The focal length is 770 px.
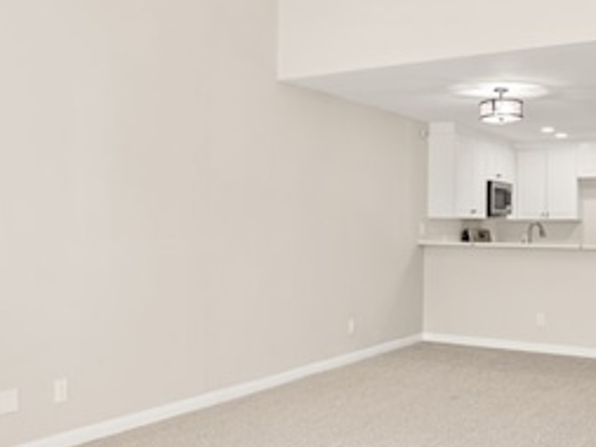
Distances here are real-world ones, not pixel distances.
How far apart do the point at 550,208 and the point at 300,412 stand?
543 cm

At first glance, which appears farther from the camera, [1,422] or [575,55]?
[575,55]

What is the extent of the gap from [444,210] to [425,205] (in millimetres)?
198

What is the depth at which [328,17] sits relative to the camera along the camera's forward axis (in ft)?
17.8

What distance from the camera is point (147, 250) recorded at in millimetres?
4532

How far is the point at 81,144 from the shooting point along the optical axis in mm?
4098

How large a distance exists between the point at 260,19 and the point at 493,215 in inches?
159

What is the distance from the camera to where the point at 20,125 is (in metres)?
3.77

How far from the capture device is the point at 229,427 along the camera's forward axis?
4.48m

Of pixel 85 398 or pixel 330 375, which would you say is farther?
pixel 330 375

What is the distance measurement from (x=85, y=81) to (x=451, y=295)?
15.7ft

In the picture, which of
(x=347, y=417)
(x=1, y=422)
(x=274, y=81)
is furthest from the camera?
(x=274, y=81)

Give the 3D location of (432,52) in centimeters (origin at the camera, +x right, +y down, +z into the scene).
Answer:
(84, -107, 496)

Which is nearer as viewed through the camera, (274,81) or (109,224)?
(109,224)

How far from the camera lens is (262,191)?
18.1ft

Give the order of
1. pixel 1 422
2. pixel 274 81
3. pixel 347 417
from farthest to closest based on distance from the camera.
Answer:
pixel 274 81
pixel 347 417
pixel 1 422

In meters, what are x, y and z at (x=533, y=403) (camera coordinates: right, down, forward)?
(1.58, 1.21, 5.13)

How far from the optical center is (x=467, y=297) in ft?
25.4

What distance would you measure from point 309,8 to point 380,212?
2.20 m

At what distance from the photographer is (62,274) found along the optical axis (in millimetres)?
4001

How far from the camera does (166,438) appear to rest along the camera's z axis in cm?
422

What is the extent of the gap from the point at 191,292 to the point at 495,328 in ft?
12.5

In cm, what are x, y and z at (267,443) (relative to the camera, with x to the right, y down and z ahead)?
(-17, 120, 414)
